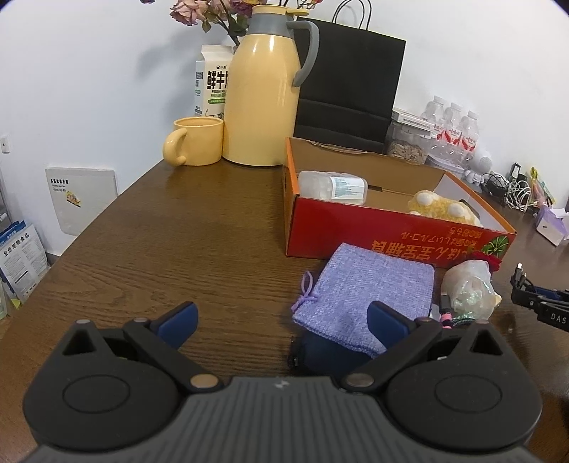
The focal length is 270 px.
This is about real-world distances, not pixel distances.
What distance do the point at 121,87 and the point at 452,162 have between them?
99.9cm

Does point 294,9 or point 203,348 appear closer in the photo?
point 203,348

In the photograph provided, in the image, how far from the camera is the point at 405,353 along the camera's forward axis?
0.071 metres

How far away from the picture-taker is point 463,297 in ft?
0.662

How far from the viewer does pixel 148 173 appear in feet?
1.357

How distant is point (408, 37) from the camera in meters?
0.497

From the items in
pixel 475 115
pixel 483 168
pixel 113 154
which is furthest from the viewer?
pixel 113 154

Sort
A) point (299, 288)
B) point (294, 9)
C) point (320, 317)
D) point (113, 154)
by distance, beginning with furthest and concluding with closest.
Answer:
point (113, 154) > point (294, 9) > point (299, 288) > point (320, 317)

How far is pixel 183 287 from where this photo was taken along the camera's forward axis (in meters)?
0.226

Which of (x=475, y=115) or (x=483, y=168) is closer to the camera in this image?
(x=475, y=115)

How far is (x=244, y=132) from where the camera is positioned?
0.444m

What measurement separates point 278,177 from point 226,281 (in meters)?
0.260

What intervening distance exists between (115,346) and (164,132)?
2.530 feet

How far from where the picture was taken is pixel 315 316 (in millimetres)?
176

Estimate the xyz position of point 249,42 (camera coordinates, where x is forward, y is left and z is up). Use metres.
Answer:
(0.367, 0.058, 0.339)

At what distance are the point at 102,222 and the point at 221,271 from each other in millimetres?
184

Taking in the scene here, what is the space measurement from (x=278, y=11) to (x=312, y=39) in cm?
8.7

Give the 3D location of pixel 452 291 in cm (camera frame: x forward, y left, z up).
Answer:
(21.2, -16.2, -5.1)

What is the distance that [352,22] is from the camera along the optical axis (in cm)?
49.6

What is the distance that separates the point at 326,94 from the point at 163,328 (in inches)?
22.85

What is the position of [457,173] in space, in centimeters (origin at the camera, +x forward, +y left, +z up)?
(57.3, -45.8, 16.8)

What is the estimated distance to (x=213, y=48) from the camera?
445 millimetres

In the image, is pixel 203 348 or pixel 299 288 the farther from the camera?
pixel 299 288
